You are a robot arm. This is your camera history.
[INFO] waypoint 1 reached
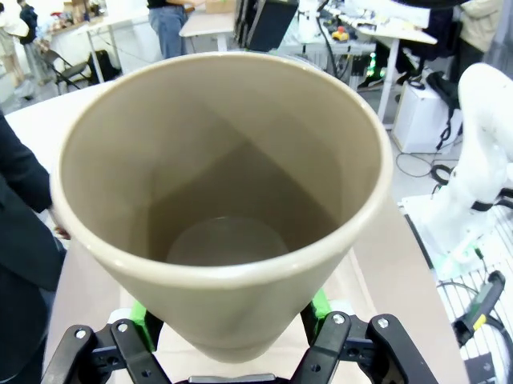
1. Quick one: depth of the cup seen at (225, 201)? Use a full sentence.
In camera coordinates, the cup seen at (225, 201) has a depth of 15.5cm.
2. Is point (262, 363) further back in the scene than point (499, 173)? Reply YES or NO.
NO.
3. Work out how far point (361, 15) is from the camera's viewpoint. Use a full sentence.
The estimated depth of point (361, 15) from the camera is 165.9cm.
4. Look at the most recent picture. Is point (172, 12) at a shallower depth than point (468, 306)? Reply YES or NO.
NO.
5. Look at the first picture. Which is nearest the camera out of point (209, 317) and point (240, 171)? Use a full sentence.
Of the two, point (209, 317) and point (240, 171), the one nearest the camera is point (209, 317).
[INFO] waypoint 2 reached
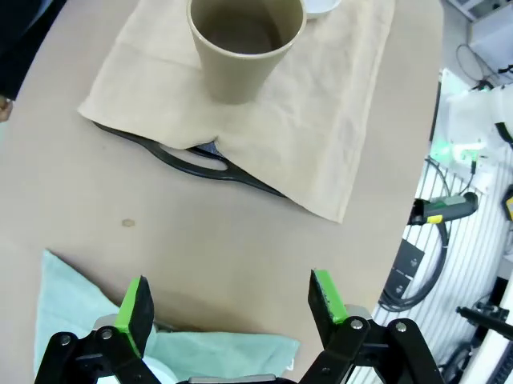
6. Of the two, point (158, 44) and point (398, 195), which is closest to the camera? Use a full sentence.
Point (158, 44) and point (398, 195) differ in depth, and the closer of them is point (158, 44).
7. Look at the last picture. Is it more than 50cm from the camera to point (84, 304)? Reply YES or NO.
NO.
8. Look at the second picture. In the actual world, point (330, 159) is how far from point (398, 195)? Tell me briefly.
Straight-line distance, point (330, 159) to point (398, 195): 12.0cm.
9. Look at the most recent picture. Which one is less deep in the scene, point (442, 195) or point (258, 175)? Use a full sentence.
Of point (442, 195) and point (258, 175), nearest the camera position is point (258, 175).
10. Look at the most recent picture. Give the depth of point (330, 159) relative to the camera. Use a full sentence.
The z-distance from the camera to point (330, 159) is 35.9cm.
